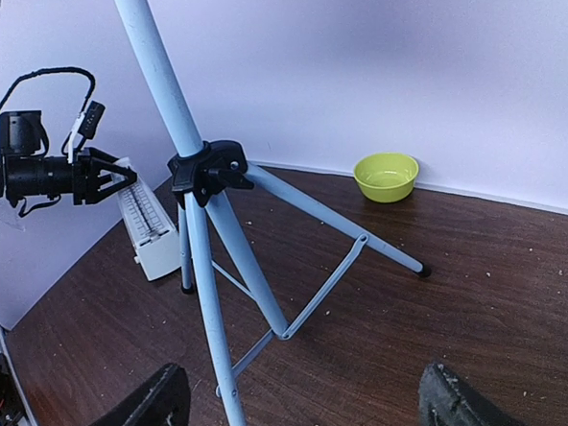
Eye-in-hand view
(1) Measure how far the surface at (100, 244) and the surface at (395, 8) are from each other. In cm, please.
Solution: About 77 cm apart.
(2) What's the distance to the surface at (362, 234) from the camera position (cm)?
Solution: About 31 cm.
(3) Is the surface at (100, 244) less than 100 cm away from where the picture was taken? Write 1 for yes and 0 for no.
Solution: 1
